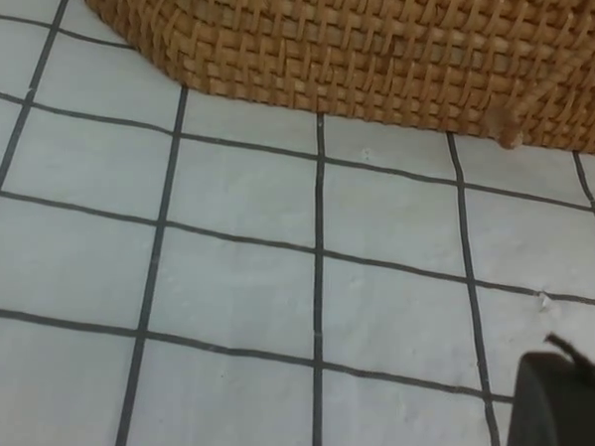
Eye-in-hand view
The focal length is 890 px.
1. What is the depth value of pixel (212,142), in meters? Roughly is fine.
0.29 meters
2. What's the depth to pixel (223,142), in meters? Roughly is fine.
0.29 meters
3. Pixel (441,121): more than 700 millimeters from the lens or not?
no
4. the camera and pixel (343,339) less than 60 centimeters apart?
yes
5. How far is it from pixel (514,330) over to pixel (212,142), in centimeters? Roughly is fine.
11 centimeters
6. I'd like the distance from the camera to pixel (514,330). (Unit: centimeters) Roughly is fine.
27 centimeters
